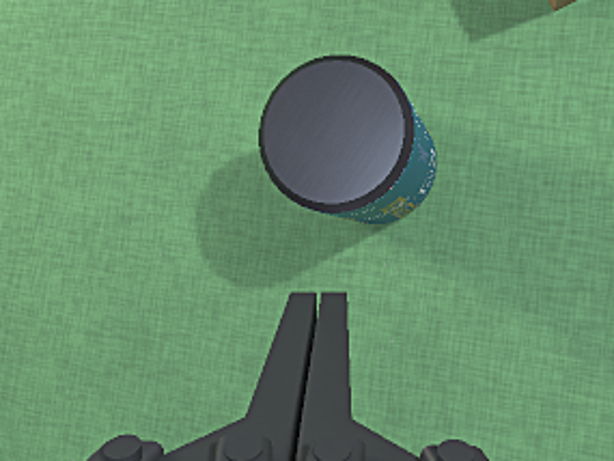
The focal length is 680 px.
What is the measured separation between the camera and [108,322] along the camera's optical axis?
457mm

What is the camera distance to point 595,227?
0.373 metres

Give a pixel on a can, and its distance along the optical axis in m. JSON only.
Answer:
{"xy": [347, 141], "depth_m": 0.303}

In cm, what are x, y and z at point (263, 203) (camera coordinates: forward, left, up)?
(43.0, 2.6, 1.8)

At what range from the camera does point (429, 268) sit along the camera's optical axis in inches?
15.70

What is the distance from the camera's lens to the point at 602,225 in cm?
37.2

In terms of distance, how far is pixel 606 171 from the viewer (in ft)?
1.221

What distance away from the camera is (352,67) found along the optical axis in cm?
30.4

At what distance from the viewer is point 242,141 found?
1.432 feet

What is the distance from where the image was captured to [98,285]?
1.512ft
